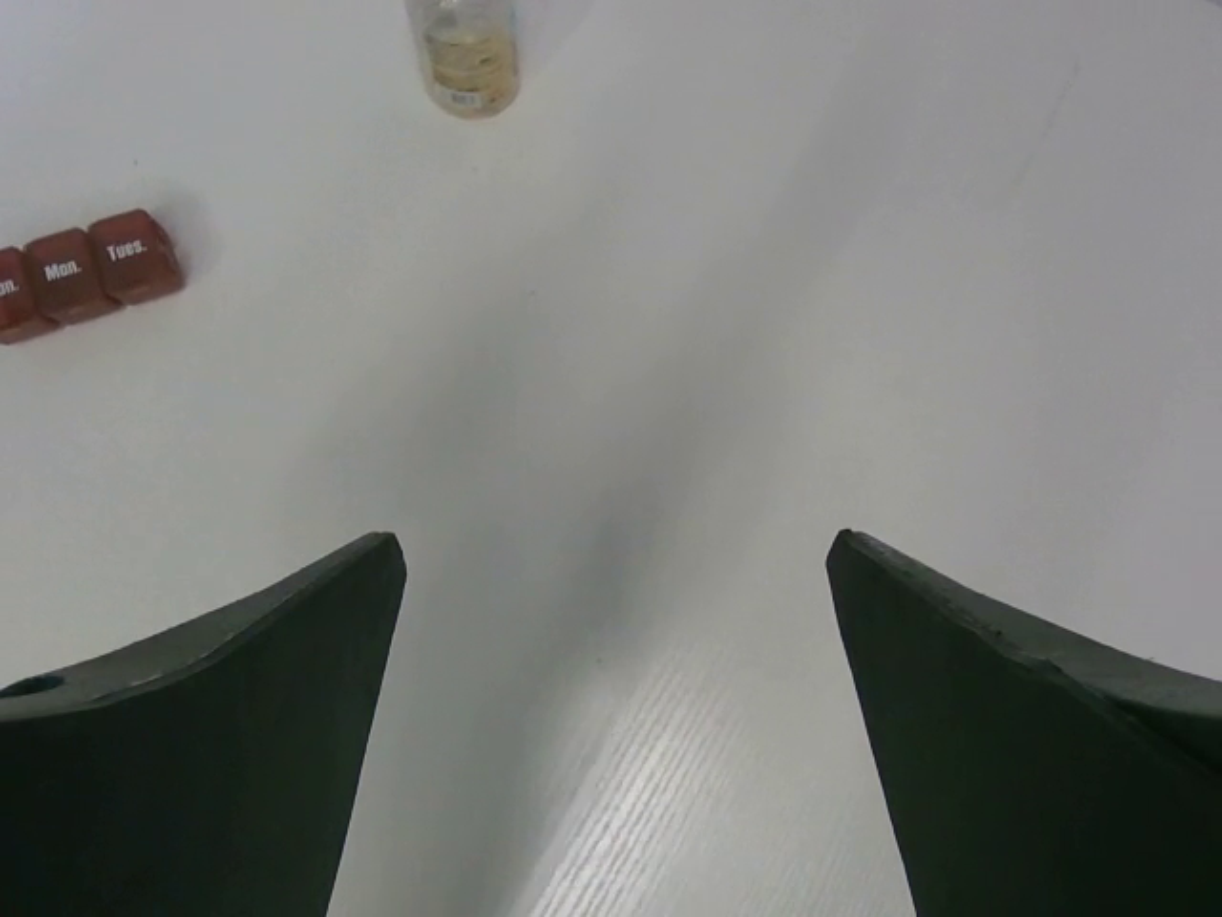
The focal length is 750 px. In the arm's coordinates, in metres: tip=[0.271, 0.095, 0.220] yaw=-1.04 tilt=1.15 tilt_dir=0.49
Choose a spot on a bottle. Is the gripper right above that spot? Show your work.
Bottle: pixel (464, 37)
Spot straight below the gripper: (580, 613)
Error right in the image ~ -0.059 m
Error up in the image ~ 0.254 m
Image right, in the arm's axes = (cos(yaw), sin(yaw)) = (cos(-1.04), sin(-1.04)) = (0.506, -0.862)
Image up, in the arm's axes = (-sin(yaw), cos(yaw)) = (0.862, 0.506)
Move = error right * image right + error up * image up = -0.059 * (0.506, -0.862) + 0.254 * (0.862, 0.506) = (0.189, 0.179) m
New position = tip + move = (0.271, 0.095) + (0.189, 0.179) = (0.460, 0.274) m
Length of the move = sqrt(0.189**2 + 0.179**2) = 0.260 m
Lined up (within 0.02 m)? 0.260 >= 0.02, so no
